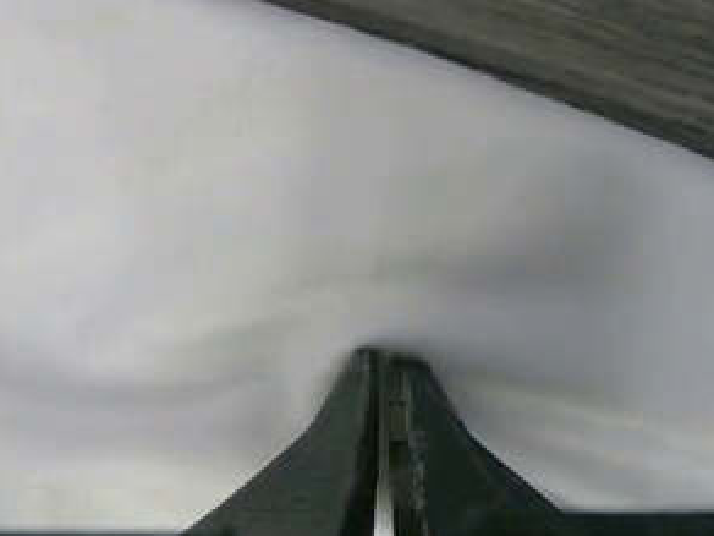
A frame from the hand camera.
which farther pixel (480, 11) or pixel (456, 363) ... pixel (456, 363)
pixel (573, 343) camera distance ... 14 cm
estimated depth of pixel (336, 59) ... 13 cm
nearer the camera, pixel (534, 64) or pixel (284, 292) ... pixel (534, 64)
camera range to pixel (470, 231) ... 13 cm
